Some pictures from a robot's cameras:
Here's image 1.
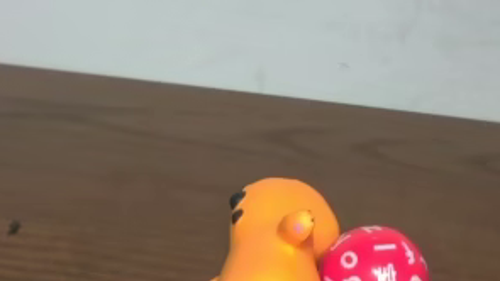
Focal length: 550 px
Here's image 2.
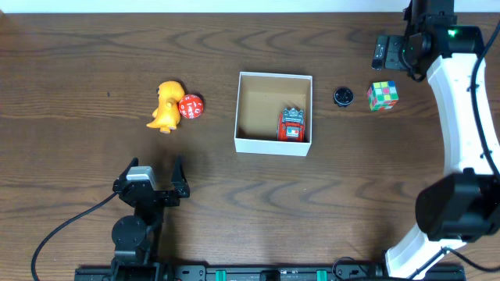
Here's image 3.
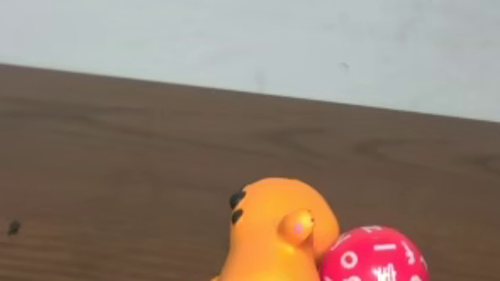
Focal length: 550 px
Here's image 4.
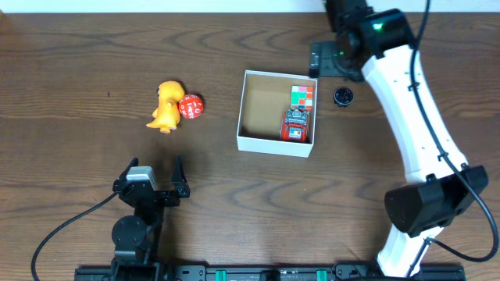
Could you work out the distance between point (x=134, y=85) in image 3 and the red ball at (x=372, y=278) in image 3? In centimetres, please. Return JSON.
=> {"result_cm": 41.4}
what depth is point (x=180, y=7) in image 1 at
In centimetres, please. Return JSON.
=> {"result_cm": 59.5}
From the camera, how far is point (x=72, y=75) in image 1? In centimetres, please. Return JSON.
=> {"result_cm": 64.3}
